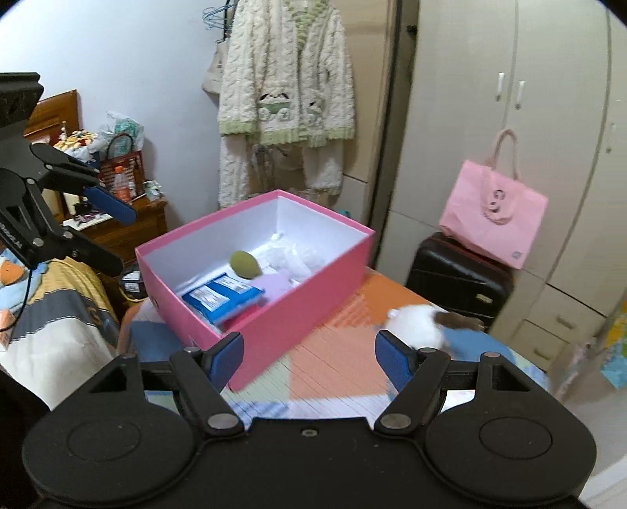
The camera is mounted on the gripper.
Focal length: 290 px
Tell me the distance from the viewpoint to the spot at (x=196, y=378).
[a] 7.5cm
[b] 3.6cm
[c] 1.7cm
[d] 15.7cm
a

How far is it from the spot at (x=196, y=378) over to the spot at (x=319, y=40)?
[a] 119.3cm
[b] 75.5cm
a

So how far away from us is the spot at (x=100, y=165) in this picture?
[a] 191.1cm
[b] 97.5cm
b

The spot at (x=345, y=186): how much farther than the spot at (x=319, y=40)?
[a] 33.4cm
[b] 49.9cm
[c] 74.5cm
b

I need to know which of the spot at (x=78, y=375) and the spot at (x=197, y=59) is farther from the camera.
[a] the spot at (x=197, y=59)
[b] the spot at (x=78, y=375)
a

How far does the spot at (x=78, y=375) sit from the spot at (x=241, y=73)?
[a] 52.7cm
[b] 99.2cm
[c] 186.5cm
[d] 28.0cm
b

